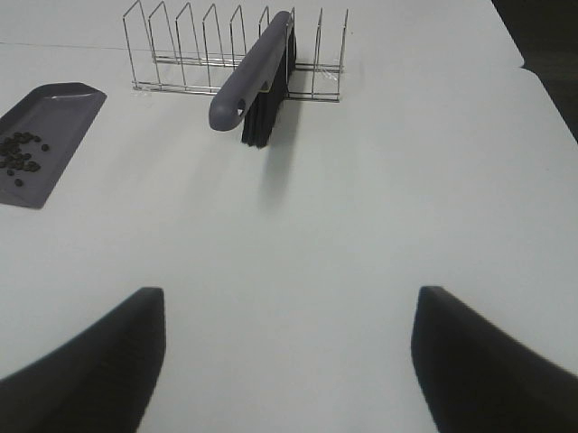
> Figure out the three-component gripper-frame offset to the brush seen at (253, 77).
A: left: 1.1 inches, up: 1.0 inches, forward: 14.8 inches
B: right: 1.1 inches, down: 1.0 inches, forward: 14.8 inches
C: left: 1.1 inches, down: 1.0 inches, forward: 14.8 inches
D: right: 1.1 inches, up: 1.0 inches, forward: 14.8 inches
A
